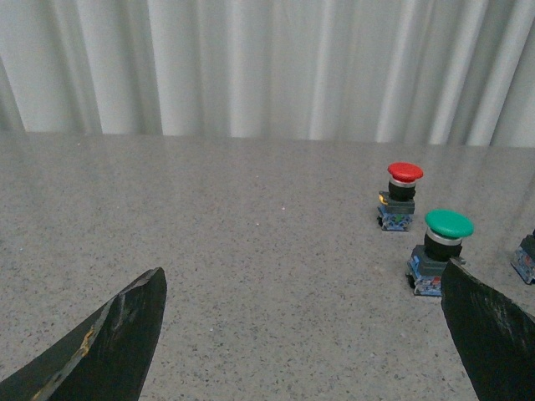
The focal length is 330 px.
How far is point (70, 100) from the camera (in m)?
0.706
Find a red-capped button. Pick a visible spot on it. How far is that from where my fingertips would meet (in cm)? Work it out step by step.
Where the fingertips would meet: pixel (296, 275), depth ≈ 10.2 cm
Red-capped button: pixel (404, 171), depth ≈ 37.0 cm
Ahead = object depth - fingertip depth = 37.0 - 10.2 = 26.8 cm
Right of the fingertips ≈ 14.4 cm
Down from the fingertips ≈ -5.9 cm
Total distance = √(ahead² + right² + down²) = √(26.8² + 14.4² + (-5.9)²) = 31.0 cm
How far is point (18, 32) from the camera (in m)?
0.619
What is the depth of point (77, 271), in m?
0.326
